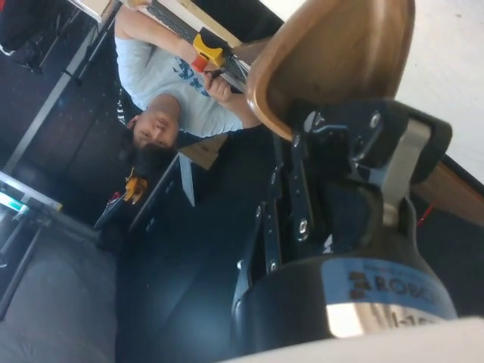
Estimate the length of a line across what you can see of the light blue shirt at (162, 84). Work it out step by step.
Real span ≈ 52.7 cm
Edges: (117, 61), (242, 126)
Apparent span = √((242 - 117)² + (126 - 61)²) = 141 px
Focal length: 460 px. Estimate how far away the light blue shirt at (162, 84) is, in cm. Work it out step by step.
Depth = focal length × real span / apparent span = 460 × 52.7 / 141 = 171.9 cm
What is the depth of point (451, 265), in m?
1.279
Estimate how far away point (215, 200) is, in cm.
330.2
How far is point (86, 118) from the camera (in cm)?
442.6
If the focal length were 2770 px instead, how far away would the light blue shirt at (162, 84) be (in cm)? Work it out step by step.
Depth = focal length × real span / apparent span = 2770 × 52.7 / 141 = 1035.3 cm
